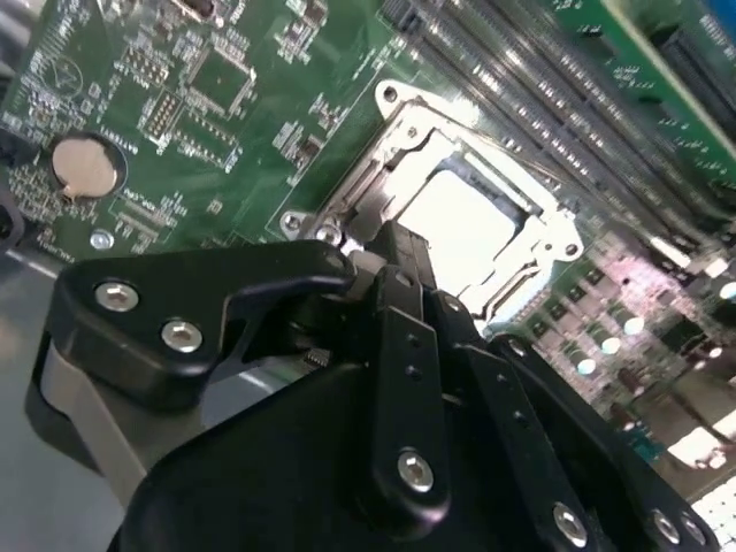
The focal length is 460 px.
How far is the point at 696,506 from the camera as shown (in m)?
0.20

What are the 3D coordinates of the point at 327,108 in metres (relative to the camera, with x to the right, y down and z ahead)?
(-0.013, -0.056, 0.153)

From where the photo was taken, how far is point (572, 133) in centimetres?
16.0

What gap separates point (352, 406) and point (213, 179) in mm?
113

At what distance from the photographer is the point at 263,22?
0.460 feet

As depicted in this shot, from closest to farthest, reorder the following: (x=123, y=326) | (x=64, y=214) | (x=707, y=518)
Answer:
(x=123, y=326)
(x=64, y=214)
(x=707, y=518)

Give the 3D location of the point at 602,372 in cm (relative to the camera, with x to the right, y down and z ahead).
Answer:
(11.2, 4.7, 21.5)

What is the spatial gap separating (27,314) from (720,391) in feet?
0.91

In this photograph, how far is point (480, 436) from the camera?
3.24 inches

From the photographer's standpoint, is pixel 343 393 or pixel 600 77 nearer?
pixel 343 393

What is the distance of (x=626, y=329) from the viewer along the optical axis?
19.4 cm

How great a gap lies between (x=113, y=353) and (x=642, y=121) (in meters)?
0.18

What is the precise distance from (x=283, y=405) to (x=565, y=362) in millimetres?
174

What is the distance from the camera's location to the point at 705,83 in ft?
0.50

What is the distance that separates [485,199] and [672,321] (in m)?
0.11

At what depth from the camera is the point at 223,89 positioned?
0.486ft

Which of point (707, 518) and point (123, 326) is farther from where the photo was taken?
point (707, 518)

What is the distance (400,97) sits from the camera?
15.2 centimetres

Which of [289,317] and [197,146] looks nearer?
[289,317]

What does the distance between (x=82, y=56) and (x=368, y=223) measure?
106 mm

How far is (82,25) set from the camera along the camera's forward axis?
0.14 metres

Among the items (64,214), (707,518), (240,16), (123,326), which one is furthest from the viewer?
(707,518)

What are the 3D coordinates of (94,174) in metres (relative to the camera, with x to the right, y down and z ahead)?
(-0.091, -0.033, 0.151)
